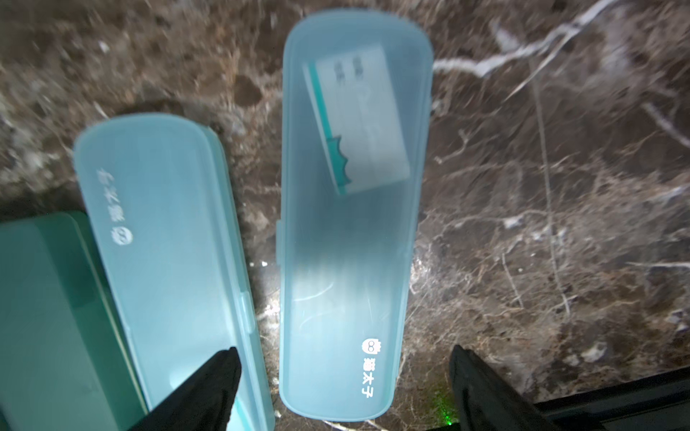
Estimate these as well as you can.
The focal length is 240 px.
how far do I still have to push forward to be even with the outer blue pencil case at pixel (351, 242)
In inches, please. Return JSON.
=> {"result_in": 2.3}
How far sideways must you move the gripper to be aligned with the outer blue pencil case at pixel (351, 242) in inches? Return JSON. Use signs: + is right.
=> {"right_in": 0.2}
